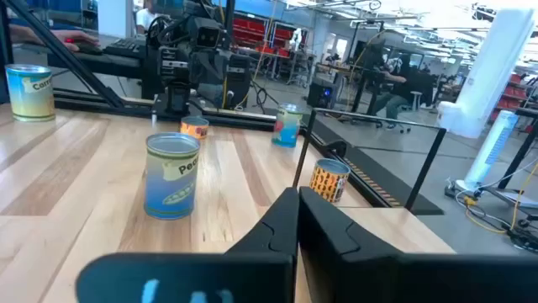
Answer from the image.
Prompt: To approach the blue-based can located at (172, 146) from its side facing toward the gripper, should you come in from the left or right, in the camera's view?
Response: right

Prompt: Which way in the image would the blue-based can located at (172, 146) need to slide to cover the orange-patterned can located at (331, 171), right or left?
Response: right

Prompt: Relative to the gripper, which way, right or left in the camera view, is the orange-patterned can located at (331, 171)'s sideways misalignment?
Response: right

